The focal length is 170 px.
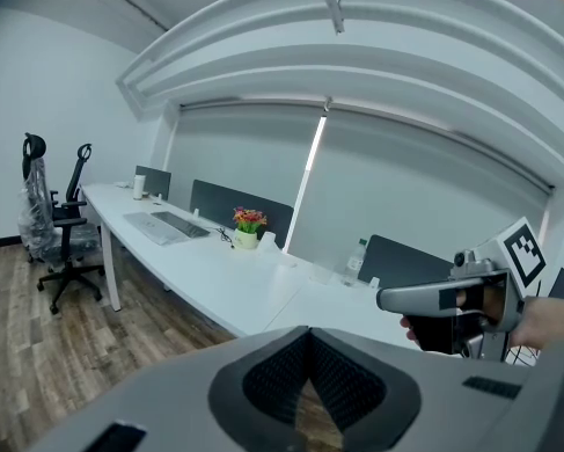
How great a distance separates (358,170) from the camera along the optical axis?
102.3 centimetres

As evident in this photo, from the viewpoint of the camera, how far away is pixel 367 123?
3.235 feet

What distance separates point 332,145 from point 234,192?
0.703 metres

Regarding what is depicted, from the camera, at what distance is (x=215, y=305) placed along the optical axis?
0.414 meters

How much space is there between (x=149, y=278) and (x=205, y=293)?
1.544 meters

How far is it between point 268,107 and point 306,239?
110.3 cm

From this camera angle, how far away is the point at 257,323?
0.383m

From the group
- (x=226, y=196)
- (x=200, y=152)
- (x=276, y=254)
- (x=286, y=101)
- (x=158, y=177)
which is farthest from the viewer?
(x=200, y=152)

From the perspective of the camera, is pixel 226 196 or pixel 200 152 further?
pixel 200 152

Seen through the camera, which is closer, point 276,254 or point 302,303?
point 302,303

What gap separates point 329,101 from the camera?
3.511ft

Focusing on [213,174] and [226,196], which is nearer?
[226,196]

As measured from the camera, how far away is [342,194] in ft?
3.521

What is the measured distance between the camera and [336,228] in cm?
109.5

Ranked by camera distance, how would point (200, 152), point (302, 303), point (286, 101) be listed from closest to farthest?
point (302, 303), point (286, 101), point (200, 152)

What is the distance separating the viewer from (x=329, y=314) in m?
0.478

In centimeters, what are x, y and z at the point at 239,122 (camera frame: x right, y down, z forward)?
(-38.7, -90.3, 143.4)

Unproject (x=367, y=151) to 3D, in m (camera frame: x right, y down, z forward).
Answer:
(0.528, -0.488, 0.994)

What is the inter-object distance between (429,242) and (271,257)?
93.5 cm

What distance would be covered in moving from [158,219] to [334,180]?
3.490 feet

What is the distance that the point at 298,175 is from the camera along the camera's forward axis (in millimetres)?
1204

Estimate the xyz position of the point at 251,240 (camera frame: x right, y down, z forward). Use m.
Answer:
(-0.150, 0.070, 0.869)

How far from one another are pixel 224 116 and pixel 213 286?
1.619 m
